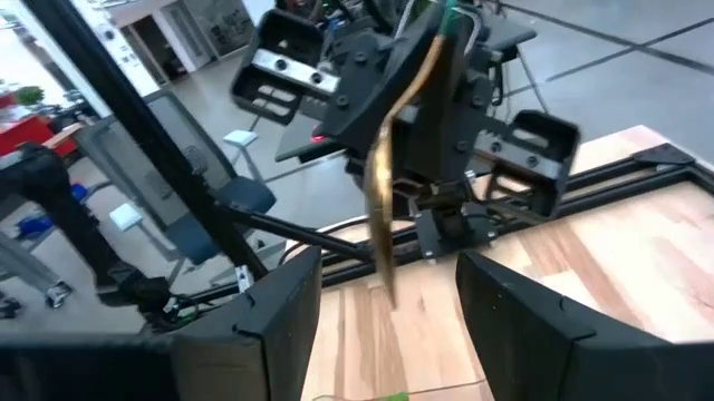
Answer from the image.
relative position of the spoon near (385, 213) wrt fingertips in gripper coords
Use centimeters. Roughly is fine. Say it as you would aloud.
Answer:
Left zero centimetres, up one centimetre, forward three centimetres.
